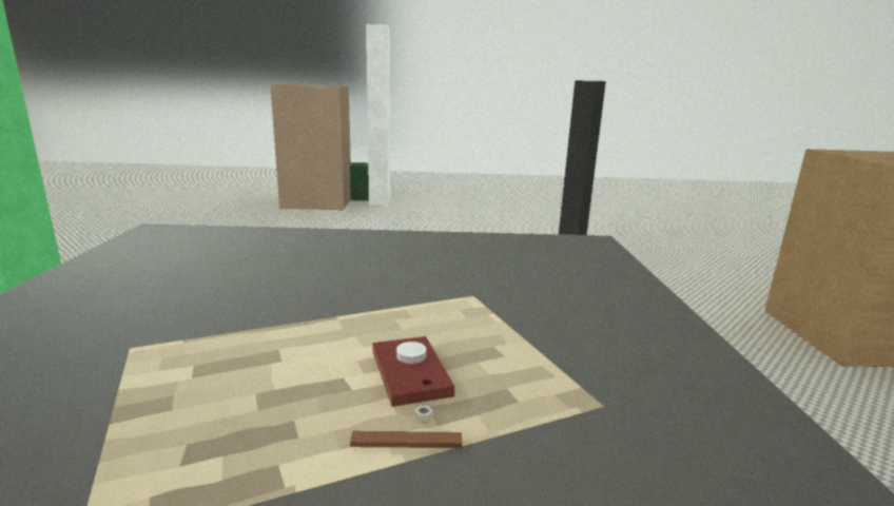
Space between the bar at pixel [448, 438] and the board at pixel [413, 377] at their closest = 4cm
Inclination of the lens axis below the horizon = 19°
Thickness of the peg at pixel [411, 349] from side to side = 3cm
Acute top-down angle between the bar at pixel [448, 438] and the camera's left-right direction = 1°
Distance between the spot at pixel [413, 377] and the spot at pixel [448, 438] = 8cm
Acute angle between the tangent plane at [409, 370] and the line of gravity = 90°
